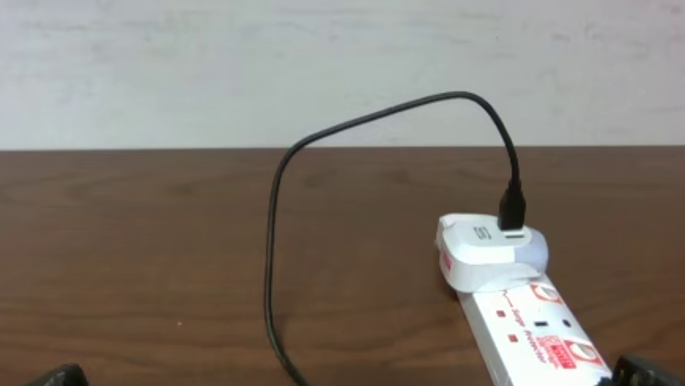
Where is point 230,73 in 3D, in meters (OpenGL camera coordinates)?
(-0.126, 0.134, -0.583)

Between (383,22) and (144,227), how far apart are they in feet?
1.085

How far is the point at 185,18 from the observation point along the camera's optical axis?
0.553m

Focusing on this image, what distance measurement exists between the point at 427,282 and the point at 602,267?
0.145m

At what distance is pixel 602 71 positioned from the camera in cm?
60.8

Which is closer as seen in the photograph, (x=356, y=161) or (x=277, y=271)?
(x=277, y=271)

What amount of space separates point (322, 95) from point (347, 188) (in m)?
0.143

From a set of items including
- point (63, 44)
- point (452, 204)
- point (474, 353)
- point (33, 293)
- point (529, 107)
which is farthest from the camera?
point (529, 107)

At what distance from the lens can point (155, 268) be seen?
39.5 centimetres

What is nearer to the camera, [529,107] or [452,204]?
[452,204]

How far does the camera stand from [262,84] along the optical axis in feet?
1.937

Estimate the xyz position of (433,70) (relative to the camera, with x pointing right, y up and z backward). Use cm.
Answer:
(10.5, 14.0, -59.6)

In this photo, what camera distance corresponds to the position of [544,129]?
2.091ft

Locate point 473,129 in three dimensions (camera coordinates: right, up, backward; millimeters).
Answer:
(160, 76, -631)

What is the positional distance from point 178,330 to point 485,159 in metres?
0.382

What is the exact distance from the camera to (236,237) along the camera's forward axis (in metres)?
0.436

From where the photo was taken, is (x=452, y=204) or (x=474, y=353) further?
(x=452, y=204)

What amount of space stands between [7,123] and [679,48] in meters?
0.783

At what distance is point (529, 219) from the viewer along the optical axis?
467 mm

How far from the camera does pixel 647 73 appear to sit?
2.005 ft

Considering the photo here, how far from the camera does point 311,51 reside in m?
0.578

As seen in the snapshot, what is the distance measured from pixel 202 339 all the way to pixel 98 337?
0.069 m

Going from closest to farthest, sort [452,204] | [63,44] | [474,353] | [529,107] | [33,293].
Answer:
1. [474,353]
2. [33,293]
3. [452,204]
4. [63,44]
5. [529,107]
